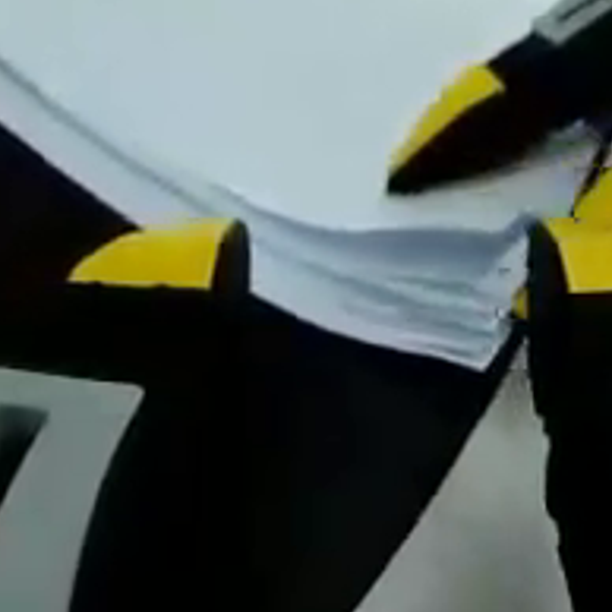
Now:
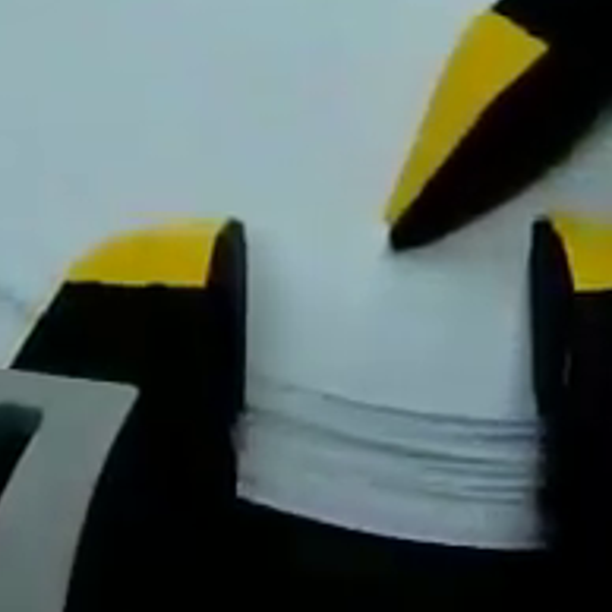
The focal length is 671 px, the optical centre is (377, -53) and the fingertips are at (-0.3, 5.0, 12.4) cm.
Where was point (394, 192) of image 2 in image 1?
[394, 160]
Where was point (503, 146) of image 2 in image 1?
[467, 144]
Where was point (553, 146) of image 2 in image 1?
[508, 151]
